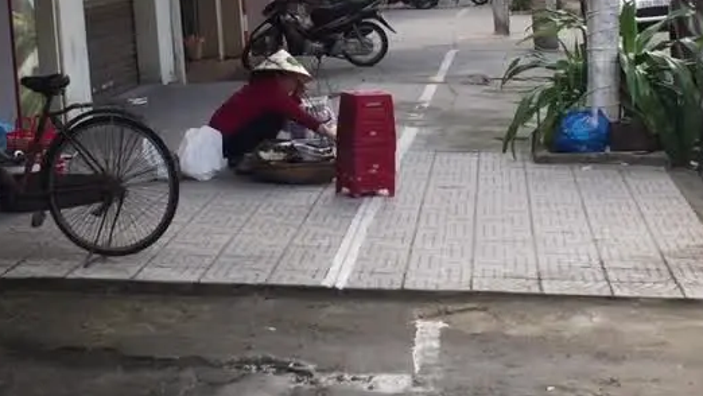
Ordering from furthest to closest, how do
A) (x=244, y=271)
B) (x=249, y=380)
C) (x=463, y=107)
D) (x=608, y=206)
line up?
(x=463, y=107), (x=608, y=206), (x=244, y=271), (x=249, y=380)

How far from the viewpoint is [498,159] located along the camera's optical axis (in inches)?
400

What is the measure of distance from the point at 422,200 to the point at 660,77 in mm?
2409

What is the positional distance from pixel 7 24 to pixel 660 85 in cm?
459

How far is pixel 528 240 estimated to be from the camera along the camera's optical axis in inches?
300

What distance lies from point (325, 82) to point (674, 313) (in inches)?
348

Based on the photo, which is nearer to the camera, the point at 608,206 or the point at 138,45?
the point at 608,206

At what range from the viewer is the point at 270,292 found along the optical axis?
660 cm

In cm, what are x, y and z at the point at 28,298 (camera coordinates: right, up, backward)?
(-147, -46, -650)

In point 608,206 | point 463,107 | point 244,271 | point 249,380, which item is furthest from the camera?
point 463,107

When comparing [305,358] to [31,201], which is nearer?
[305,358]

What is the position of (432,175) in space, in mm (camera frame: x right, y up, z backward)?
(542, 151, -9553)

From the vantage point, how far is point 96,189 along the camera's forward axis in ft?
22.9

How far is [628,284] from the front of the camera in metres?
6.73

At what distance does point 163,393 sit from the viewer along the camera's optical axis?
5.23 meters

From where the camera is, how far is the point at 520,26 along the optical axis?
78.3 feet

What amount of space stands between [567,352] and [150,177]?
2.33 m

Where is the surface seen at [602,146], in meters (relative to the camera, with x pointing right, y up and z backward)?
(1.75, 0.37, -10.04)

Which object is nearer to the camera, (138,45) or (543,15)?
(543,15)

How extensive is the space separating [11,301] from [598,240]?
3096 millimetres

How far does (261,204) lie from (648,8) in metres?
12.5

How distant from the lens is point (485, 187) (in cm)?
912

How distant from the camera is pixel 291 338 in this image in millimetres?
5935
